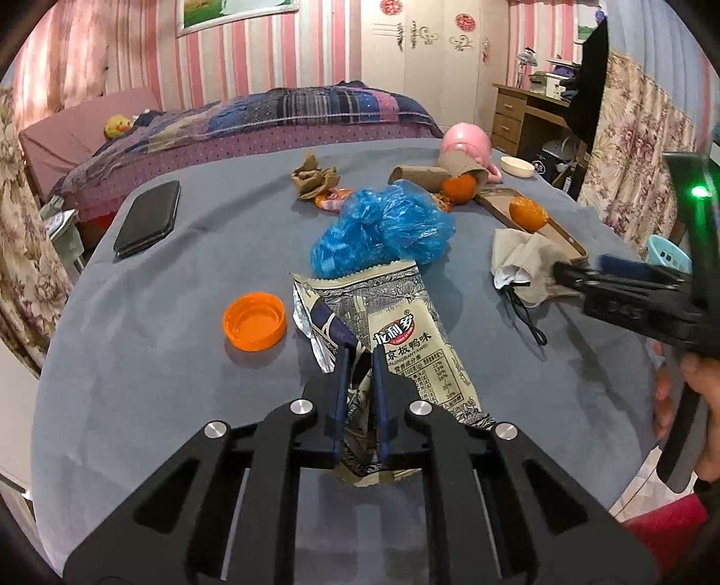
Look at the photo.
Operator: Not the pixel distance, the real one: how far is the grey-blue cloth-covered table at (135,360) from the round orange plastic cap at (254,321)? Round it.
Robot: 4 inches
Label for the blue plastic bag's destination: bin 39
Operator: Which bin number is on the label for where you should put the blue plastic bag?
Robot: The label says bin 39.
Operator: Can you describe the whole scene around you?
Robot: I'm in a bedroom, with my black gripper over a table covered in grey-blue cloth and scattered with wrappers, a blue plastic bag, an orange cap and other small items. Behind the table are a bed with a plaid cover, a pale wardrobe and a wooden desk against pink striped walls. On the right, a hand is holding another black device with a green light.
Operator: If I'm looking through this camera, how far away is the point at (424,219)? Round it.
Robot: 7 inches
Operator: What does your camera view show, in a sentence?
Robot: It shows a black gripper reaching toward a crumpled snack wrapper on a cluttered cloth-covered table in a bedroom.
Operator: What distance is the grey-blue cloth-covered table at (135,360) from the camera at? Round it.
Robot: 5 inches
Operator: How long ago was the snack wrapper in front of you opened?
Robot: I can't tell from the photo when the wrapper was opened.
